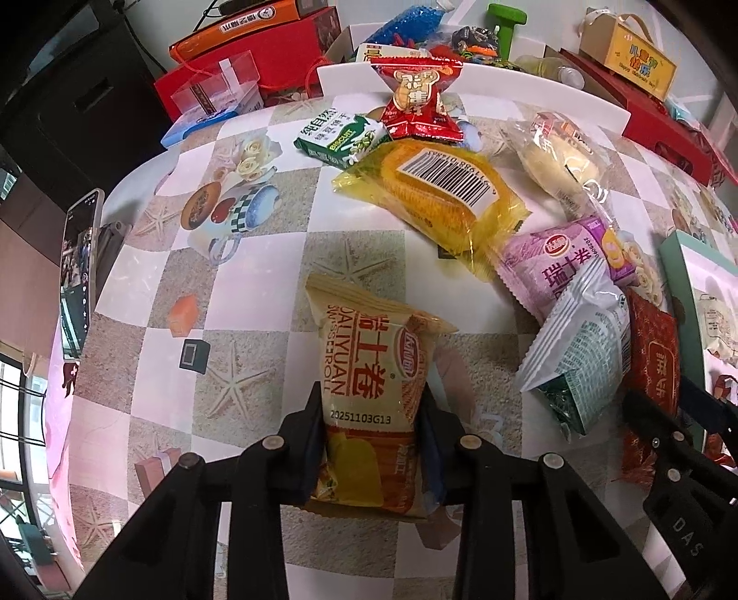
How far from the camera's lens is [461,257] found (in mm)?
150

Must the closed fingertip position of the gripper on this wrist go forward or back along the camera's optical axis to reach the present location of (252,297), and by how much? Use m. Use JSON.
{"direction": "forward", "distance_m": 0.032}

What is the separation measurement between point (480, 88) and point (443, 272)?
0.248m

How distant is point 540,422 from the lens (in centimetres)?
12.1

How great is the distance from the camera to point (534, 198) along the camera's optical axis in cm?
16.9

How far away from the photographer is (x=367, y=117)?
204mm

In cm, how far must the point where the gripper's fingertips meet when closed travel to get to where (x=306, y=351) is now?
4.0

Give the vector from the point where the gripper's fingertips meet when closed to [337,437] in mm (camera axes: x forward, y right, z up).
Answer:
(-41, -10, -6)

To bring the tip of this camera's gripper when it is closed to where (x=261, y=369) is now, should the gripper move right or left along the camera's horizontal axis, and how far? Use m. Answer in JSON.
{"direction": "left", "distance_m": 0.058}

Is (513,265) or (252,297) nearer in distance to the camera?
(513,265)

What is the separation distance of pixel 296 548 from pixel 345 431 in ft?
0.305

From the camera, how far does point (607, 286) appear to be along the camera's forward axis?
0.090 m

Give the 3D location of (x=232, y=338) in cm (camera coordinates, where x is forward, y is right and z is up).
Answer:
(15.5, -8.0, -1.3)

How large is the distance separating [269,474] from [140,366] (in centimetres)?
16.4

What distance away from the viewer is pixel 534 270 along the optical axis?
122 millimetres

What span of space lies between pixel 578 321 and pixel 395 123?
7.45 inches

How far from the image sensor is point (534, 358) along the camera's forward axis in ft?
0.327

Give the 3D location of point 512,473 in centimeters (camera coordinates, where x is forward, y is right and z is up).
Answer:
(6.5, 4.2, -4.5)

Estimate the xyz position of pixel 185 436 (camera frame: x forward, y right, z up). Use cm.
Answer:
(13.7, -11.2, -7.3)

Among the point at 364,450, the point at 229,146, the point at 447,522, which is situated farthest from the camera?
the point at 229,146

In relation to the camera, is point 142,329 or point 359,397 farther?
point 142,329

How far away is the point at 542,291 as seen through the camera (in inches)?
4.72

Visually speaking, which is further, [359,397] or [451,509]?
[451,509]

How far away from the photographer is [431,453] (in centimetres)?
8.0

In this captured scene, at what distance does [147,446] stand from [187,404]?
0.053 metres

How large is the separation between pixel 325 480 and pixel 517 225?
14.9cm

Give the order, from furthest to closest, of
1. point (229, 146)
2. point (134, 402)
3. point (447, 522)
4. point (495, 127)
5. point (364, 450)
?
point (229, 146)
point (495, 127)
point (134, 402)
point (447, 522)
point (364, 450)
